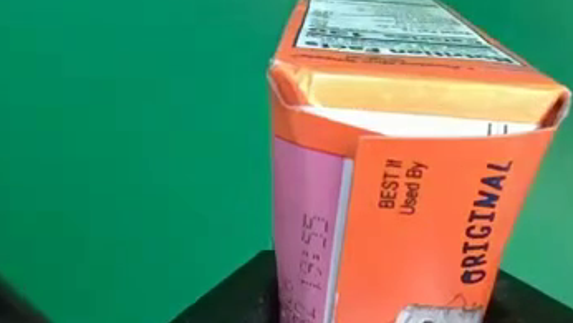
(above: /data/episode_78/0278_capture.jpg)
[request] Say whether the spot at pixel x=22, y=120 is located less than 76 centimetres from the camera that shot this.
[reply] Yes
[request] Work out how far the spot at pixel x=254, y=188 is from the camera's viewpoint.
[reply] 29.7 centimetres
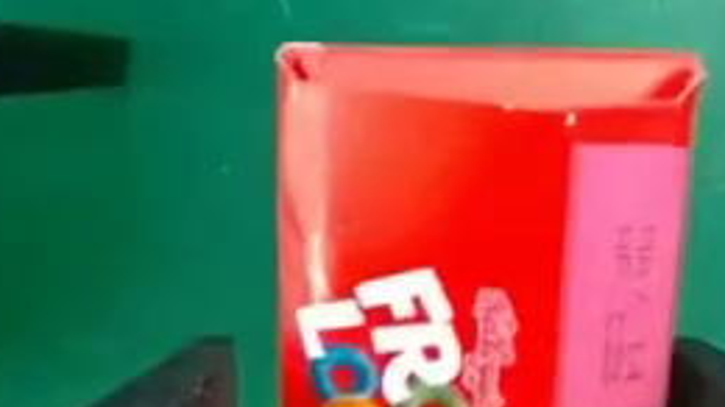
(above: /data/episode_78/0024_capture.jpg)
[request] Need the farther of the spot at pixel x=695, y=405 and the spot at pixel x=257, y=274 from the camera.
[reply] The spot at pixel x=257, y=274
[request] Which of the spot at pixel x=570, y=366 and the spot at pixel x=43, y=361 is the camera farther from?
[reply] The spot at pixel x=43, y=361
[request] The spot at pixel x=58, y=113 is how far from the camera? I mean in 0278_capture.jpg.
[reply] 32.2 centimetres
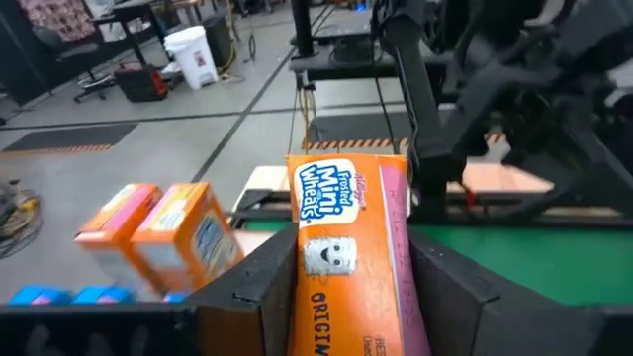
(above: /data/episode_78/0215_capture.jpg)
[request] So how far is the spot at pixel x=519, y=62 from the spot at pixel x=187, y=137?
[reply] 292.8 centimetres
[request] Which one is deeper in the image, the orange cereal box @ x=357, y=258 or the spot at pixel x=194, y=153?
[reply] The spot at pixel x=194, y=153
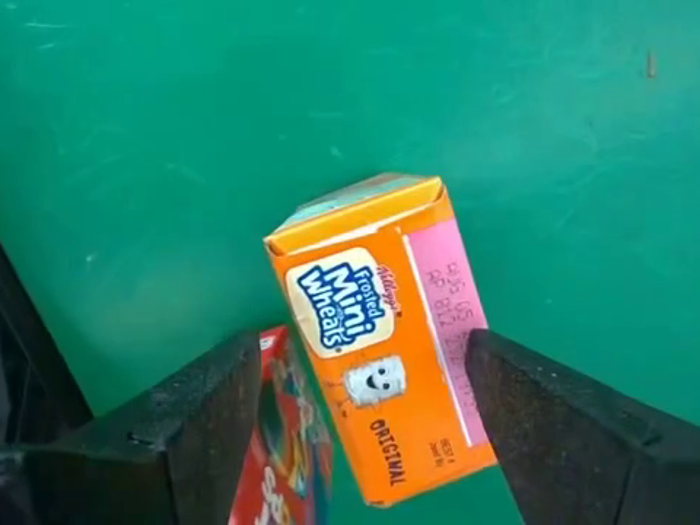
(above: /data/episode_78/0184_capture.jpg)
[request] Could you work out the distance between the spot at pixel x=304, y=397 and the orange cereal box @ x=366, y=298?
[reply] 12.6 centimetres
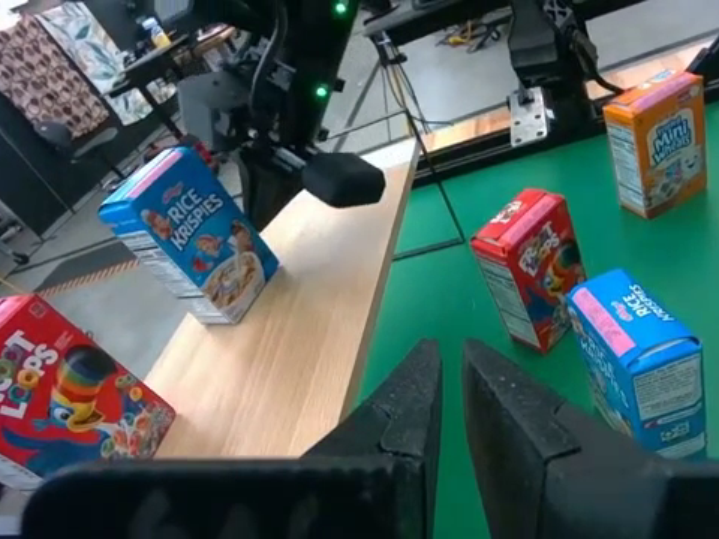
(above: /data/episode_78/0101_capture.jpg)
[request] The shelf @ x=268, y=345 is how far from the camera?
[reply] 35.7 centimetres
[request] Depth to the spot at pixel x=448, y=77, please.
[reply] 357.3 centimetres
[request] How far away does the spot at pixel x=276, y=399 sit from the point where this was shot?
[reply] 31.1 centimetres
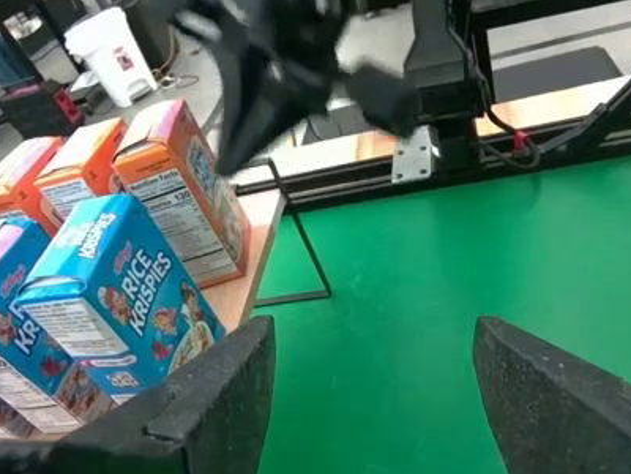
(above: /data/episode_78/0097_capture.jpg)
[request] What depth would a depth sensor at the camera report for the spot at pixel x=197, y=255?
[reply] 38.2 centimetres
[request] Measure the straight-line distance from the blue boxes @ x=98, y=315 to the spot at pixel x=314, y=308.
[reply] 33.1 centimetres
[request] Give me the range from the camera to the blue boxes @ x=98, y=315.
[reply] 24.1 centimetres
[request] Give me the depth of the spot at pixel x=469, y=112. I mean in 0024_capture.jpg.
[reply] 9.3 centimetres
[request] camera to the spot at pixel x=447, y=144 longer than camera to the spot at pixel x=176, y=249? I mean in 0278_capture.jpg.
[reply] No
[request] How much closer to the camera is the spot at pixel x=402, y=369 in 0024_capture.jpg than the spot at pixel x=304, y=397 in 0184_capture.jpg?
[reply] 11.5 centimetres
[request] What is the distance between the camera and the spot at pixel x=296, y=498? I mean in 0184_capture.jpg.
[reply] 16.6 centimetres
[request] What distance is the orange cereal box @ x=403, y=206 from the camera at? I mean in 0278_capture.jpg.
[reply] 6.9 centimetres
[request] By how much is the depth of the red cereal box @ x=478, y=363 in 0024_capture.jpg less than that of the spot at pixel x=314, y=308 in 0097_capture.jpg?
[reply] 45.8 centimetres
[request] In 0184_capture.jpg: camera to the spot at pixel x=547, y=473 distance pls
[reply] 7.7 centimetres
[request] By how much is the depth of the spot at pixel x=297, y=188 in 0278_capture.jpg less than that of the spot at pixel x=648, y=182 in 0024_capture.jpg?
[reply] 2.1 centimetres
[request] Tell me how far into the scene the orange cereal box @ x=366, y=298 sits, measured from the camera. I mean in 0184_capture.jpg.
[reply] 10.1 centimetres
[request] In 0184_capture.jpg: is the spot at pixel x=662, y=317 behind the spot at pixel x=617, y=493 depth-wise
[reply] Yes
